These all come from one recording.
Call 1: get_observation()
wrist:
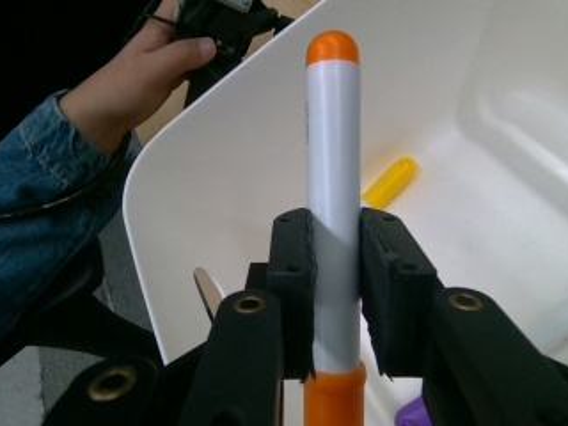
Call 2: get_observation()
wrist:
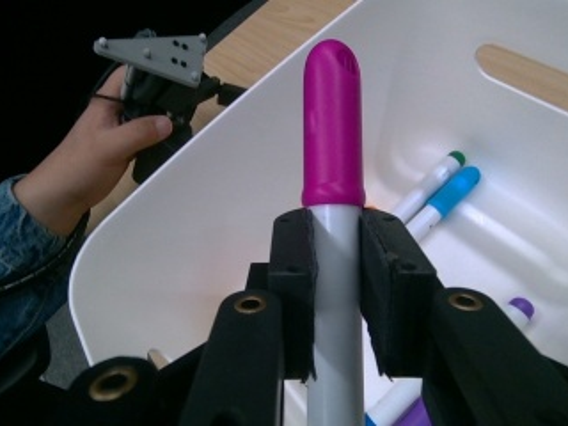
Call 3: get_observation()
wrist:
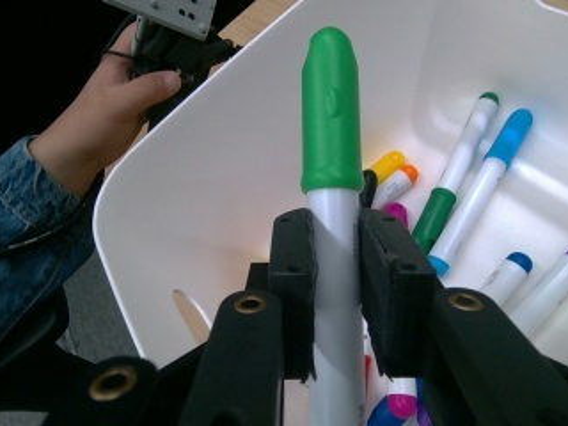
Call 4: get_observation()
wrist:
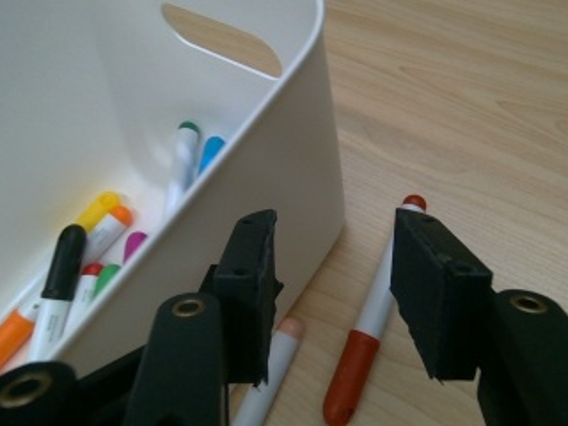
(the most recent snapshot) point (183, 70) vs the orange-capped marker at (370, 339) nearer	the orange-capped marker at (370, 339)
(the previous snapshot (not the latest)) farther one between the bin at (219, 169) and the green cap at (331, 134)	the bin
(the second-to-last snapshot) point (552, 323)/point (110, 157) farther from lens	point (110, 157)
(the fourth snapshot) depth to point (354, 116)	11 inches
